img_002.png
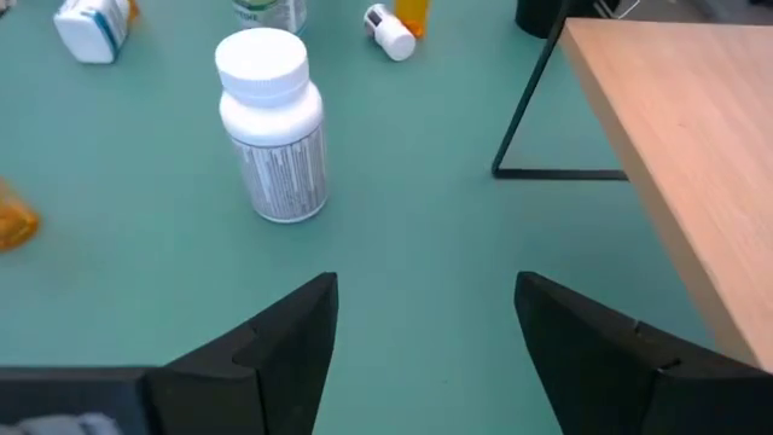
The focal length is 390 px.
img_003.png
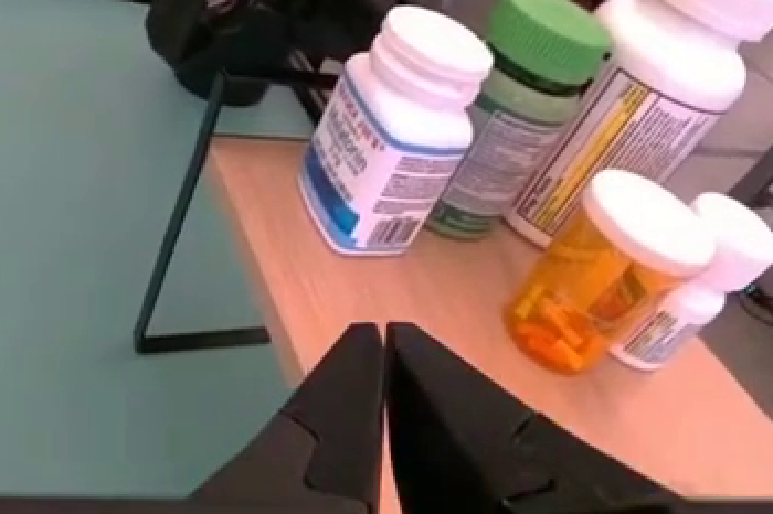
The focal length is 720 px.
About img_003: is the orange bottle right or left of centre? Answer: Right.
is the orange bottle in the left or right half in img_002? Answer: Left.
